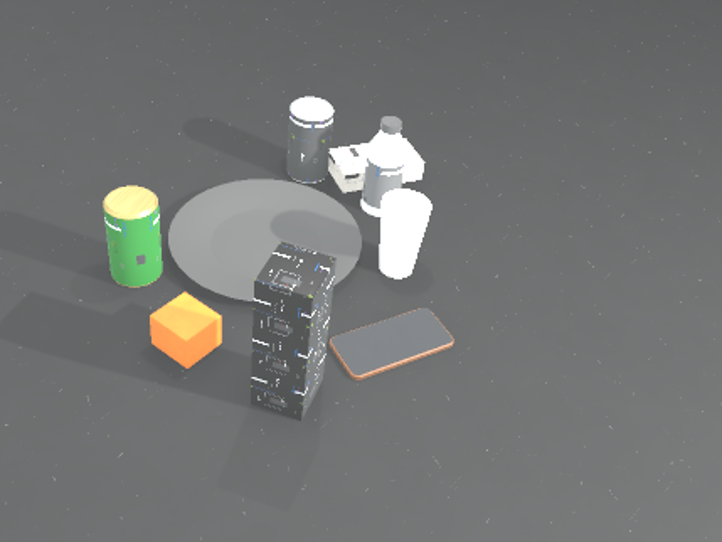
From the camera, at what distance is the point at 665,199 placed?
1.409 meters

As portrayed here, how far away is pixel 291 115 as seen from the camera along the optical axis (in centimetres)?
127.0

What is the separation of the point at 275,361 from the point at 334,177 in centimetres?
48.1

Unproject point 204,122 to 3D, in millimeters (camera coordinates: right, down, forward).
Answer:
(-264, -251, 1436)

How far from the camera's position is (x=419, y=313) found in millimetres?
1133

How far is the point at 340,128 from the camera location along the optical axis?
146.6 cm

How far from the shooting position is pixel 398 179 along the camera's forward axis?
4.121 feet

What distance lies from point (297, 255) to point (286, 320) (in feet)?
0.232

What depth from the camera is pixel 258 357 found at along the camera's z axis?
37.28 inches

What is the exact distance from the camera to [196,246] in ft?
3.888

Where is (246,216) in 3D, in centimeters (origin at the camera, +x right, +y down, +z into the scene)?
(-16.8, -8.1, 125.5)

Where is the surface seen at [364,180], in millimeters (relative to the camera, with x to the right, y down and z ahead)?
(5, -136, 1278)

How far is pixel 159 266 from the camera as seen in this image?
1.131 metres

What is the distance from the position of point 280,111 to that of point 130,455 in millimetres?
734

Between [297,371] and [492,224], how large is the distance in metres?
0.493

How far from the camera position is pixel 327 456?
96.1 centimetres
